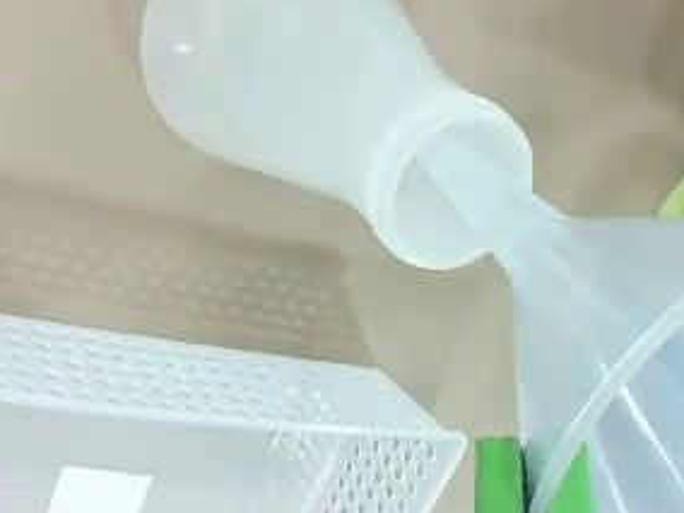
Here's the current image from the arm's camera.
Q1. What distance separates the point at (227,405) from the camera? Answer in centimetres. Just the number.
A1. 36.8

Q2. What distance separates the point at (295,299) from the camera? Answer in centimetres. Just the number.
A2. 43.0

Q3. What distance separates the point at (150,205) from the camera? Answer in centimetres. Just the number.
A3. 37.5

Q4. What distance separates the point at (273,71) from the camera? Answer in centimetres. Just the number.
A4. 26.6

Q5. What distance separates the point at (25,222) from the camera? Answer in centimetres. Just the number.
A5. 35.4

Q6. What distance separates the point at (304,502) from the camera? Answer in centimetres. Just the number.
A6. 50.2

Q7. How far apart, point to point, are the point at (150,205) and the point at (273,71)? Answer in centimetres. Just the number.
A7. 13.0

Q8. what depth is the point at (102,232) at
Answer in centimetres. Just the number.
A8. 37.1

